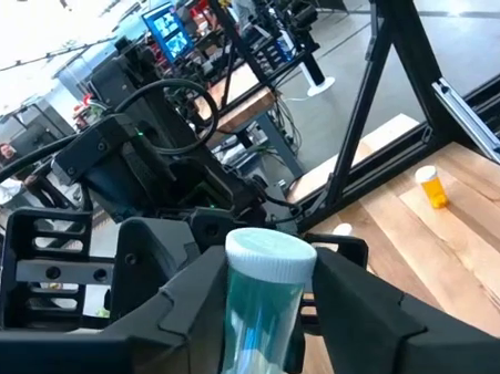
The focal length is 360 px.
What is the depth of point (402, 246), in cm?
49.0
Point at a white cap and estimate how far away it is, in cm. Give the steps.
Location: (268, 255)
Edges: (225, 246), (314, 264)
Apparent size = sqrt((314 - 225)^2 + (264 - 246)^2) = 91 px
True size: about 2.5 cm
Depth = focal length * true size / apparent size = 360 * 2.5 / 91 = 9.9 cm
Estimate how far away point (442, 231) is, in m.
0.467
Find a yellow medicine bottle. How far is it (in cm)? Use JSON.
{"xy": [426, 173], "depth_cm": 47.9}
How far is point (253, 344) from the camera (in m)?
0.100
